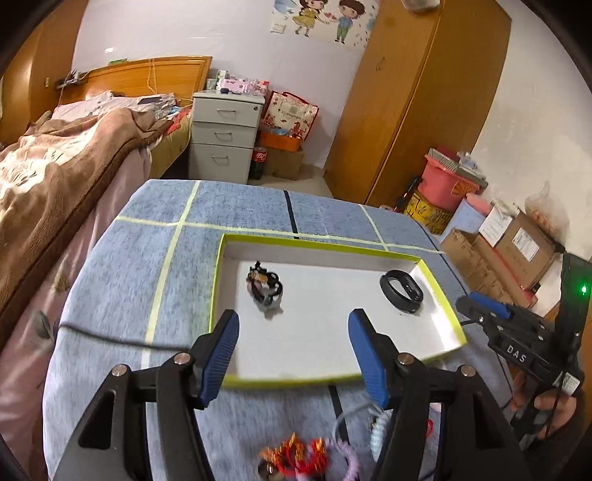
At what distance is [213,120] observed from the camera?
1.04m

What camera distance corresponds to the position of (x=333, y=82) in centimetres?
132.9

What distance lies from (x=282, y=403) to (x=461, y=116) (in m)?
1.40

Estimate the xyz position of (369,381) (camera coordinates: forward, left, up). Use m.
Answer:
(0.076, -0.030, -0.050)

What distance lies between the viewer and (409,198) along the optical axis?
1.09m

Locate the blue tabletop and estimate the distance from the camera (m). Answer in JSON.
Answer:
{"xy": [122, 281], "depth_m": 0.184}

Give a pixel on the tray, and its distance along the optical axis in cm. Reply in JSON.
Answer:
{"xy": [442, 298], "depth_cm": 25.4}

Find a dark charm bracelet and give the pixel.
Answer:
(265, 287)

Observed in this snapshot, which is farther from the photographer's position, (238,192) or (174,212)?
(238,192)

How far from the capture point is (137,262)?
207 mm

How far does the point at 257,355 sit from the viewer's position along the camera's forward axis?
0.18m

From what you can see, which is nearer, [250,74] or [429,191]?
[429,191]

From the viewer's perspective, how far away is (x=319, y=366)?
0.18m

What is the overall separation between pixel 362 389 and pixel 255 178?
1526 mm

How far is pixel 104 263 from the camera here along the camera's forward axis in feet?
0.62

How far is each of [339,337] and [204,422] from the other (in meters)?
0.15

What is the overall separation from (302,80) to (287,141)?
20.68 inches

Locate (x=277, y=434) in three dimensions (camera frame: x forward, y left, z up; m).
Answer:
(0.132, 0.011, -0.136)

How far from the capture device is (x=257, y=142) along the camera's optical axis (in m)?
1.40

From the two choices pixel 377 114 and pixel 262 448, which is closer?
pixel 262 448
